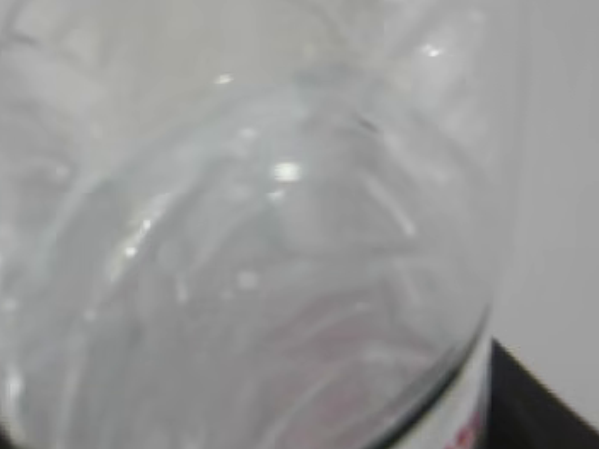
<question>From this vantage point, how far off is pixel (545, 304)?</question>
<answer>Relative to the camera, pixel (545, 304) sits at a depth of 30.2 centimetres.</answer>
<question>Need depth of pixel (582, 41) from the camera.</question>
<answer>The camera sees pixel (582, 41) at a depth of 29.4 centimetres.</answer>
<question>How much is the distance from pixel (546, 361) to pixel (545, 304)?</question>
<answer>The vector from pixel (546, 361) to pixel (545, 304) has a length of 2.0 centimetres.</answer>
<question>So how far is pixel (582, 41) from pixel (577, 272)?</question>
<answer>Measured point to point, pixel (582, 41) and pixel (577, 272) are 8.0 centimetres apart.</answer>
